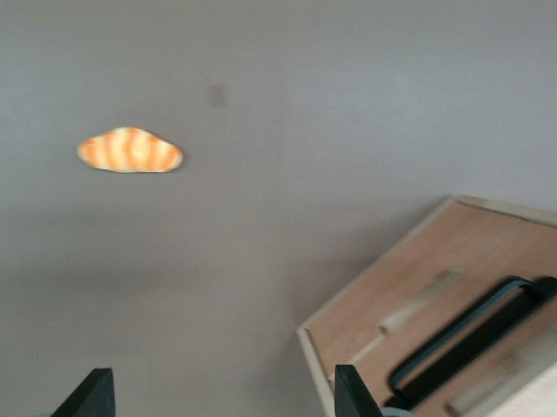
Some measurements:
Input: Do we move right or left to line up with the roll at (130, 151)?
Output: Left
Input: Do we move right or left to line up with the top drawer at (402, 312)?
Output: Right
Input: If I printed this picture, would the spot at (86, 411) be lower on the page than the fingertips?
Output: Yes
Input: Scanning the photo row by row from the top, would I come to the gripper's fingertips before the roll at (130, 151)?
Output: No
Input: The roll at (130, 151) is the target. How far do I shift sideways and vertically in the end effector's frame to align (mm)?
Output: Left: 157 mm / up: 108 mm
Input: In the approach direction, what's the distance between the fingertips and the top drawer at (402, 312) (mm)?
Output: Approx. 275 mm
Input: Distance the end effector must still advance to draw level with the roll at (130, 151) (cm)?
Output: Approx. 39.8 cm
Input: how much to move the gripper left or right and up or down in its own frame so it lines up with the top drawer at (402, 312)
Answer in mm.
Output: Right: 197 mm / down: 89 mm
